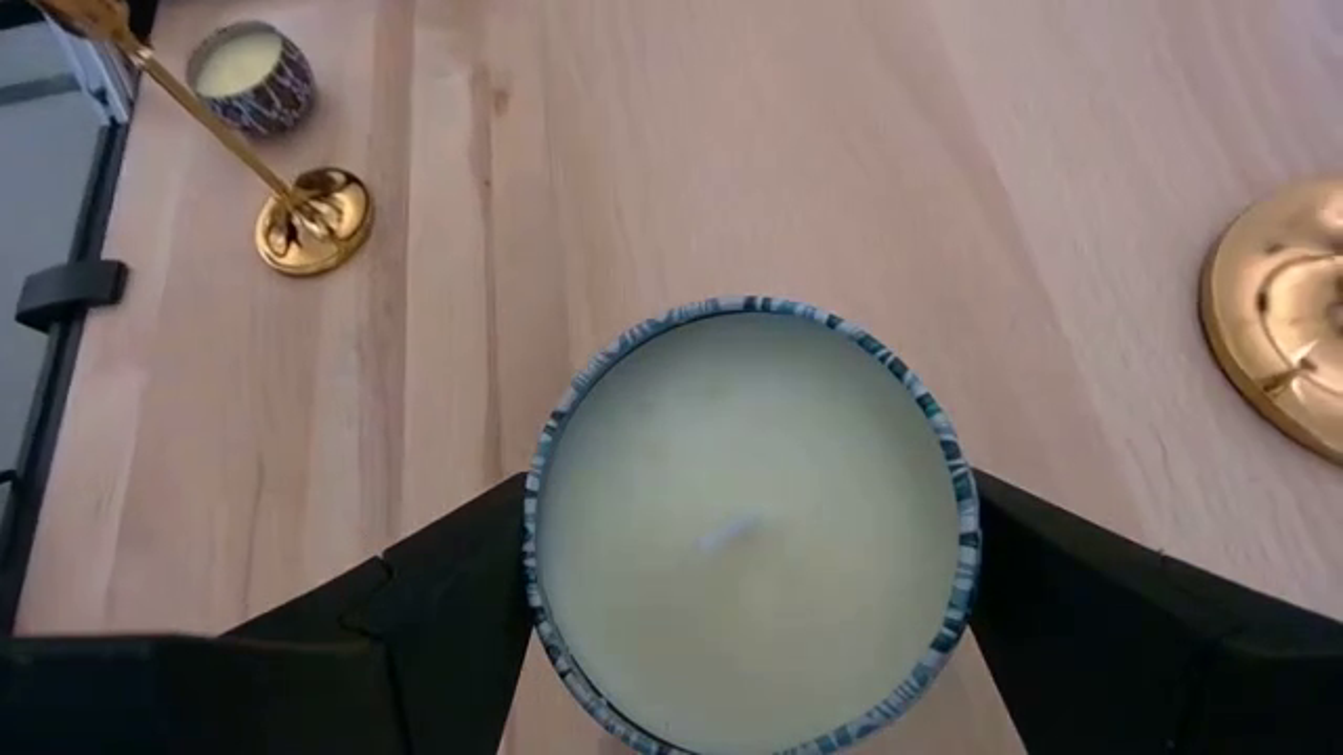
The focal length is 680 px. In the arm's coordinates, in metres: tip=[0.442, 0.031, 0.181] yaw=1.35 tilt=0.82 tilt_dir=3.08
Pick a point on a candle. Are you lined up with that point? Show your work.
Candle: pixel (750, 519)
Spot straight below the gripper: (740, 497)
Gap right in the picture ≈ 0.002 m
Gap up in the picture ≈ -0.007 m
Picture right, in the arm's axes = (cos(yaw), sin(yaw)) = (cos(1.35), sin(1.35)) = (0.219, 0.976)
Picture up, in the arm's axes = (-sin(yaw), cos(yaw)) = (-0.976, 0.219)
Move = gap right * picture right + gap up * picture up = 0.002 * (0.219, 0.976) + (-0.007) * (-0.976, 0.219) = (0.007, 0.000) m
New position = tip + move = (0.442, 0.031) + (0.007, 0.000) = (0.449, 0.031) m
Distance to move = sqrt(0.007^2 + 0.000^2) = 0.007 m
Lined up (within 0.02 m)? 0.007 < 0.02, so yes
